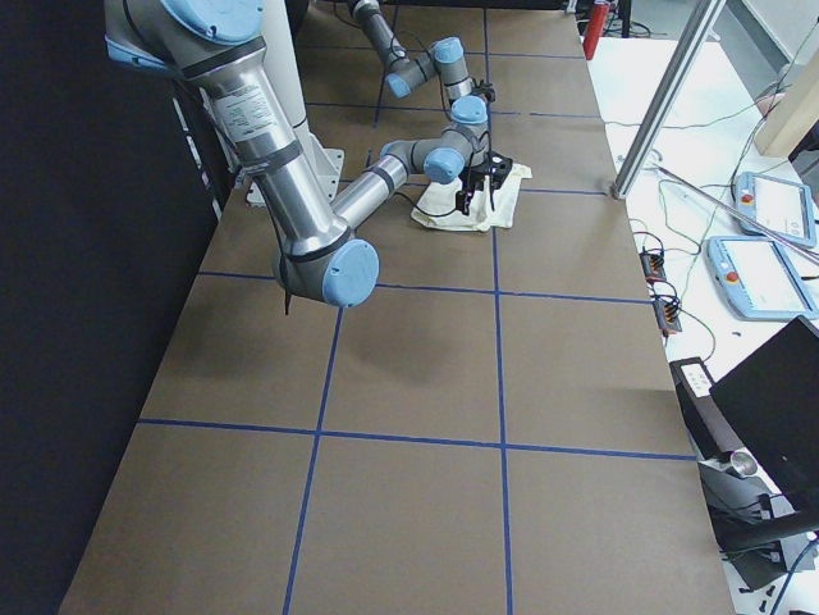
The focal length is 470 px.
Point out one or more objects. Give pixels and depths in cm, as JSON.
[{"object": "red fire extinguisher", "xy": [598, 19], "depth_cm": 196.4}, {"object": "silver metal cup", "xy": [742, 461], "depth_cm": 106.6}, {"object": "aluminium frame post", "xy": [662, 96], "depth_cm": 116.4}, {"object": "white power strip box", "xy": [699, 381], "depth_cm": 113.1}, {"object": "black monitor", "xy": [772, 397], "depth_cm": 86.4}, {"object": "wooden board", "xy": [794, 114], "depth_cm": 158.9}]
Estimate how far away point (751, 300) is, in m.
1.31
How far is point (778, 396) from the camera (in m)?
0.84
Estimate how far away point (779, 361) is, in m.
0.83
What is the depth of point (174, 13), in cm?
53.7
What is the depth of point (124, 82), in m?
0.96
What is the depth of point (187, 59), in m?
0.58
